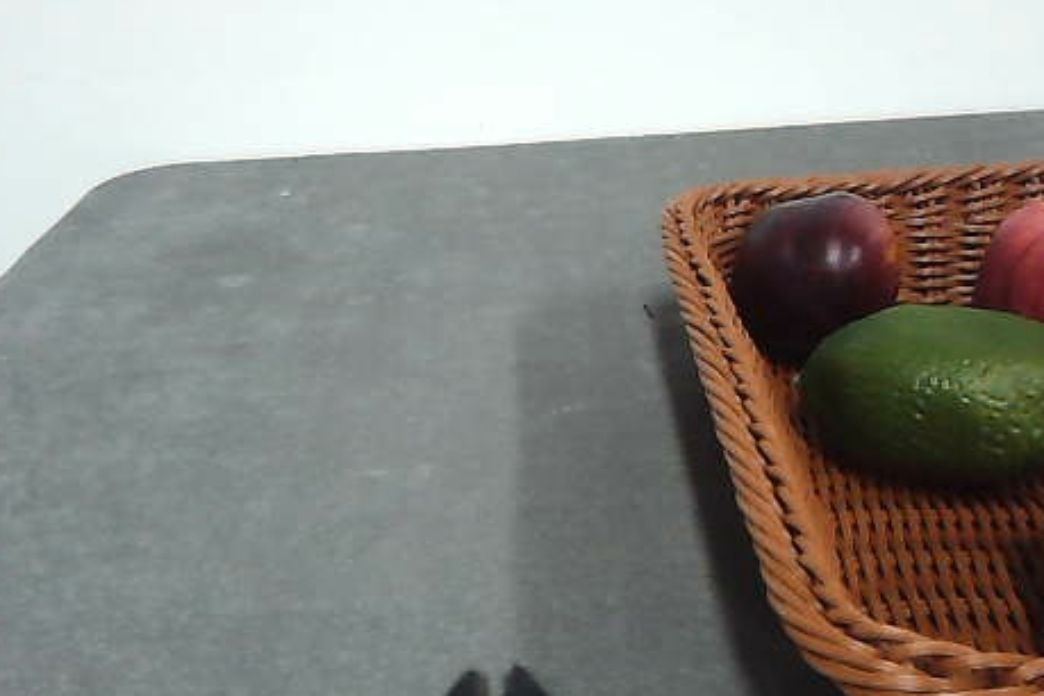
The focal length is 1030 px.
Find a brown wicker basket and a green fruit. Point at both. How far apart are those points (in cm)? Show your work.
Brown wicker basket: pixel (901, 592), depth ≈ 29.0 cm
Green fruit: pixel (963, 394), depth ≈ 29.8 cm
Gap across the image ≈ 6.0 cm
Depth gap = 29.8 - 29.0 = 0.8 cm
Total distance = √(gap across the image² + depth gap²) = √(6.0² + 0.8²) = 6.1 cm
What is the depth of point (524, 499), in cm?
35.5
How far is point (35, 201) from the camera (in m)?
0.719
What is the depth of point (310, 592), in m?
0.320
